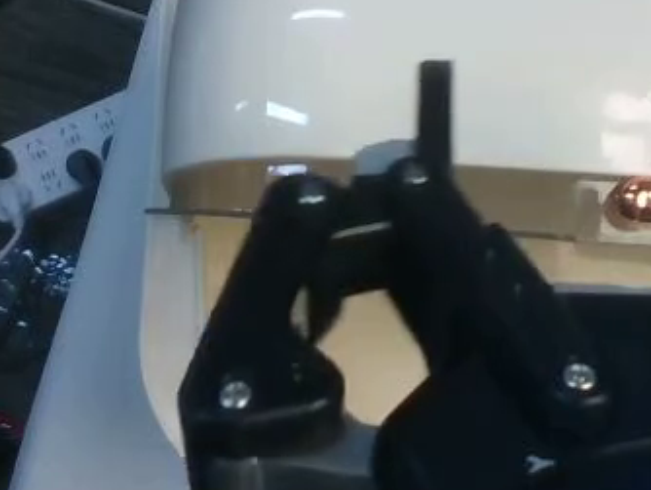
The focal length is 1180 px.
> Looking at this photo, what's the depth of the power strip at <43, 153> in m? Roughly is fine.
About 1.42 m
> Which one is closer up, the spot at <108, 198> or the spot at <332, 75>?
The spot at <332, 75>
> How much distance separates the camera from the spot at <612, 53> in m? Roughly is fine.
About 0.36 m
> Checking: how far is the spot at <141, 391> from my camera right now in m? Roughly is fine.
About 0.60 m
> Is the spot at <585, 127> further back in the scene than the spot at <57, 196>?
No
